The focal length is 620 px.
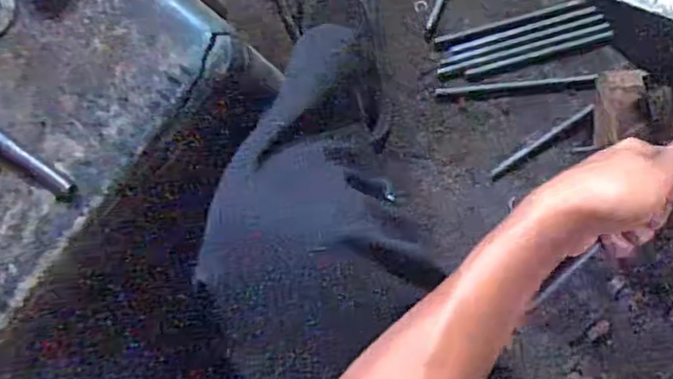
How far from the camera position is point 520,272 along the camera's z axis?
36.6cm

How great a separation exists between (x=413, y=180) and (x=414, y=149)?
0.040 m

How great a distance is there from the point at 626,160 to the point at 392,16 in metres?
0.483

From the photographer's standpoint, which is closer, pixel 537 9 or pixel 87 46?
pixel 87 46

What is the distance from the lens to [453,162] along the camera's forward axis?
77.7 centimetres

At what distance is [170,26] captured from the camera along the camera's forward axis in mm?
462

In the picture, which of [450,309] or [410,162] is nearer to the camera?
[450,309]

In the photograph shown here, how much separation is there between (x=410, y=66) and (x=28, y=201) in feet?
1.529

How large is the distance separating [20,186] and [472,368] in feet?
1.093

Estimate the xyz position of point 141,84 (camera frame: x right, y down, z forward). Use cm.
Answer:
(-13.3, -7.6, 46.8)

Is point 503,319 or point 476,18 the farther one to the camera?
point 476,18

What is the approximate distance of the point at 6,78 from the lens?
0.482 metres

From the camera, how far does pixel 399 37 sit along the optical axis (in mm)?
789

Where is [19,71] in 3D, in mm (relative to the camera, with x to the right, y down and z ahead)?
(-216, -86, 482)

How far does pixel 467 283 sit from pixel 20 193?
31.8 cm

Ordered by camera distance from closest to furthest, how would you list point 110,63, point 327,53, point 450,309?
point 450,309
point 110,63
point 327,53

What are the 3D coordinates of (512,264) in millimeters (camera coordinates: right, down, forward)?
(107, 45, 360)

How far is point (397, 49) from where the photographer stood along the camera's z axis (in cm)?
78.6

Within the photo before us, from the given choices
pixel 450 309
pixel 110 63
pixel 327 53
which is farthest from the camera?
pixel 327 53

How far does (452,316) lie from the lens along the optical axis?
33.8 centimetres

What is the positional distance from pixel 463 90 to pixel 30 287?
52.7 cm

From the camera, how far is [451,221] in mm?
766

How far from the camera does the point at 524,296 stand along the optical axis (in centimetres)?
37.7
